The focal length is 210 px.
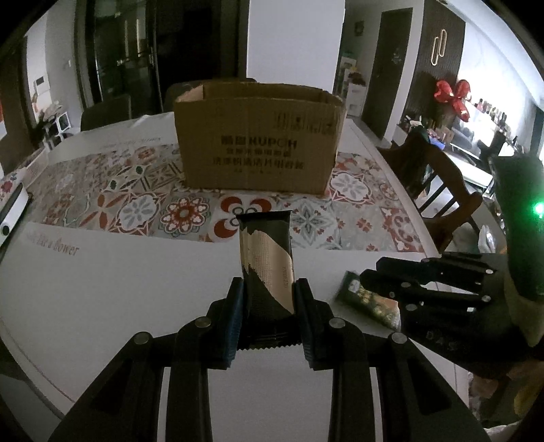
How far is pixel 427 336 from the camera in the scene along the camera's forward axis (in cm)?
6.9

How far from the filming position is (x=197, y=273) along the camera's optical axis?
0.769ft

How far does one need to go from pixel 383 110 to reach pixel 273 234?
10.350ft

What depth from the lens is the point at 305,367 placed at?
0.172 m

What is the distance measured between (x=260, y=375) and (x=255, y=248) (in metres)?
0.132

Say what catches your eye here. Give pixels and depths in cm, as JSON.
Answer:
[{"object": "cardboard box", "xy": [258, 136], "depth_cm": 25.9}, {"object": "desk", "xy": [119, 299], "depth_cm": 19.9}, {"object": "patterned mat", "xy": [143, 201], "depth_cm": 31.3}, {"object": "wooden chair", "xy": [439, 190], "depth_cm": 43.2}]

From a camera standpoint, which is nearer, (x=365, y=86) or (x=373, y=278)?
(x=373, y=278)

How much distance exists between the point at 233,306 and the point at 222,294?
5.58 inches

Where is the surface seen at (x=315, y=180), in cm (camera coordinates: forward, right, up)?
(31.2, 7.1, 7.9)

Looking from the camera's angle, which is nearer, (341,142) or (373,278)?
(373,278)

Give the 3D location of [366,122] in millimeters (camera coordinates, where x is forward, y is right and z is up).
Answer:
(2813, 1571, 1764)

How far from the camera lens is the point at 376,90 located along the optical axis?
7.670 feet

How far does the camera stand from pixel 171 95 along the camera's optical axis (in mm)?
617

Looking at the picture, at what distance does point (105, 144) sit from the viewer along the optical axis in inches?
19.29

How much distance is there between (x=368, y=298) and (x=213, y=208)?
0.246 m

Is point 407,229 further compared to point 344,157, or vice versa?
point 344,157

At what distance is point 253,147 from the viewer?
0.893 feet

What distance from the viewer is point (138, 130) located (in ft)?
1.772
